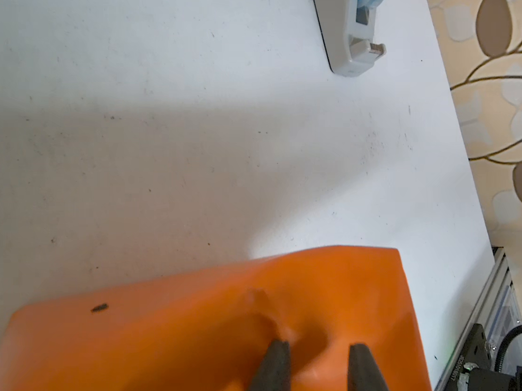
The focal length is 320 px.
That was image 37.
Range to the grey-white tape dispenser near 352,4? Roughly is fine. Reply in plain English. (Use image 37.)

About 29 cm.

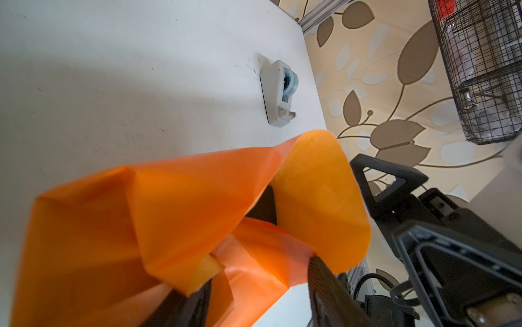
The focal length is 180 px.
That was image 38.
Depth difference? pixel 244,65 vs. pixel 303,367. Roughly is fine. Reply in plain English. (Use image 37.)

Approximately 16 cm.

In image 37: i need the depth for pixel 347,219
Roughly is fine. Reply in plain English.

Looks like 31 cm.

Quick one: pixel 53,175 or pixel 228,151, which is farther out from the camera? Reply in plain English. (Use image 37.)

The more distant is pixel 228,151.

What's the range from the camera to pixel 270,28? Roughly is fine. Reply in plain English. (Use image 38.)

I'd say 47 cm.

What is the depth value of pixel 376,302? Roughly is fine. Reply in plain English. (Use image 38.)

That's 36 cm.

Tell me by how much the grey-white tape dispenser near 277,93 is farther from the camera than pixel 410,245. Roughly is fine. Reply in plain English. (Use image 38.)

Something like 25 cm.

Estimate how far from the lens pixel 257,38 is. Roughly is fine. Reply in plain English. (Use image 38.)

Depth: 42 cm.

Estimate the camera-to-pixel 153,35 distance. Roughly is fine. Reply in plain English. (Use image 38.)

It's 23 cm away.

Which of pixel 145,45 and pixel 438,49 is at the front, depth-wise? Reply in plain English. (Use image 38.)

Pixel 145,45 is closest.

